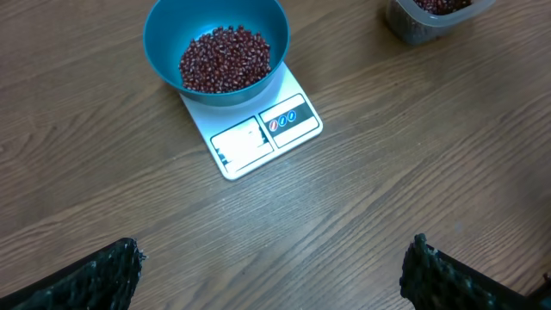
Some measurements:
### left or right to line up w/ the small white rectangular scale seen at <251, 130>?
left

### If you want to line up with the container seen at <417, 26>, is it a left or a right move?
right

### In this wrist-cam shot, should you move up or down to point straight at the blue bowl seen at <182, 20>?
up

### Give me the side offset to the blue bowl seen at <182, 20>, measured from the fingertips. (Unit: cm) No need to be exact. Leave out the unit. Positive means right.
-12

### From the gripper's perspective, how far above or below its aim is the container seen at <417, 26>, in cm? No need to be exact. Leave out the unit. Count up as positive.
6

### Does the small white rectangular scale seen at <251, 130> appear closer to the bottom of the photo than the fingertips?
no

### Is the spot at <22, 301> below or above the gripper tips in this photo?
below

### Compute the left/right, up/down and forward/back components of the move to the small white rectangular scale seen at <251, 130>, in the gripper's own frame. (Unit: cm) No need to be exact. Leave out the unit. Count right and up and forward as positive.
[-3, -6, 28]

